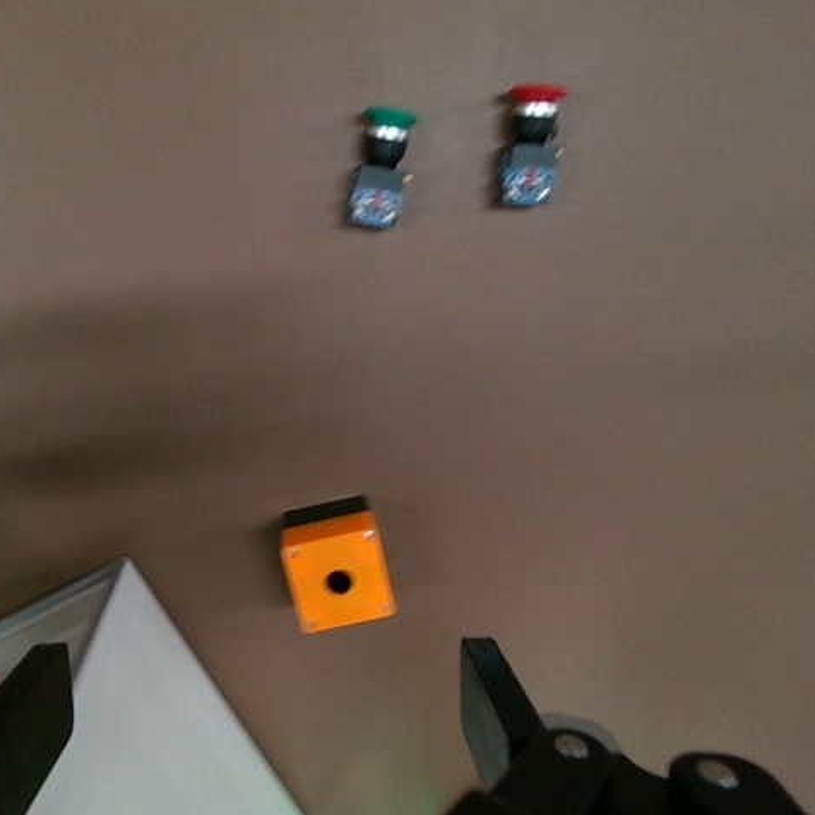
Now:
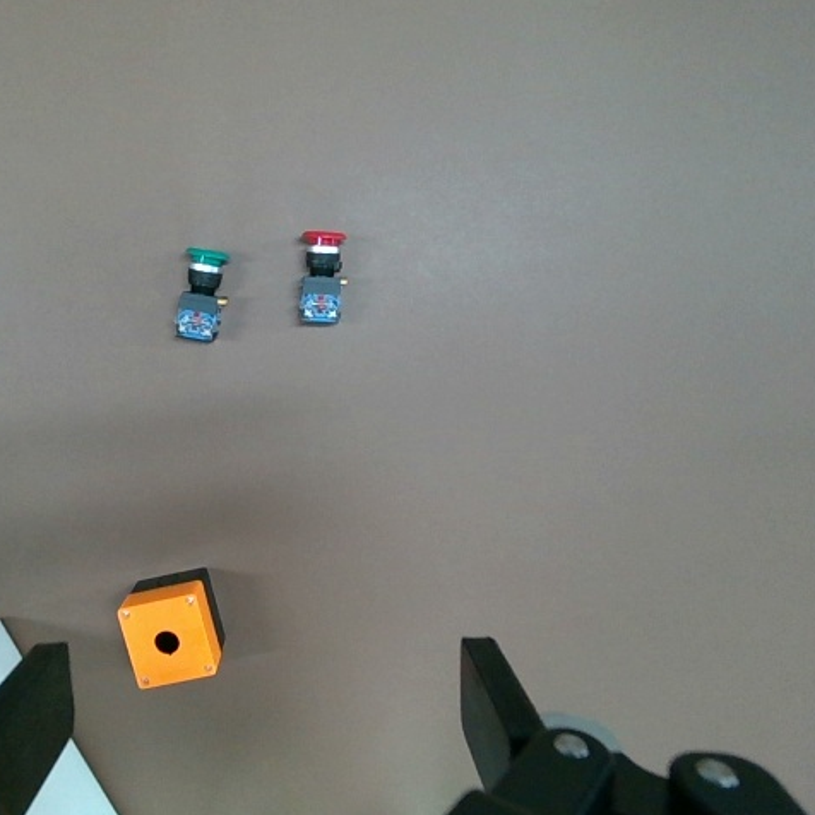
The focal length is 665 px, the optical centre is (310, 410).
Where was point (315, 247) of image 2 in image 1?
[529, 106]
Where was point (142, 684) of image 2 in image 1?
[308, 627]
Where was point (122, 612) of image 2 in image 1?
[289, 549]
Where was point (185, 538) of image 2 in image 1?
[345, 462]
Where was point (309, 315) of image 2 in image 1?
[513, 196]
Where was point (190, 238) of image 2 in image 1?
[368, 96]
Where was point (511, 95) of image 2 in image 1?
out of view
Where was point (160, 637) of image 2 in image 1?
[331, 577]
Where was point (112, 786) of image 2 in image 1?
[252, 726]
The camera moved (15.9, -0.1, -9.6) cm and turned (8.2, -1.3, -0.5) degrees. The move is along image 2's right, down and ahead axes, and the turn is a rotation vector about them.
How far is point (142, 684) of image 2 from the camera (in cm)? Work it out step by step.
Match in image 1: (308, 627)
Lens distortion: small
Without the rotation = (308, 627) rotated by (-8.2, 1.3, 0.5) degrees = (321, 738)
Parallax in x = 321 - 142 = 179 px
Pixels from centre = 321 - 310 = 11 px
Depth = (focal length · move right - pixels from centre · move ahead) / parallax = (665 · 15.9 - 11 · (-9.6)) / 179 = (10573.5 - (-105.6)) / 179 = 10679.1 / 179 = 59.7 cm
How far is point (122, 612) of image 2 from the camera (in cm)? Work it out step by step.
Match in image 1: (289, 549)
Lens distortion: small
Without the rotation = (289, 549) rotated by (-8.2, 1.3, 0.5) degrees = (302, 652)
Parallax in x = 302 - 122 = 180 px
Pixels from centre = 302 - 310 = -8 px
Depth = (focal length · move right - pixels from centre · move ahead) / parallax = (665 · 15.9 - (-8) · (-9.6)) / 180 = (10573.5 - 76.8) / 180 = 10496.7 / 180 = 58.3 cm
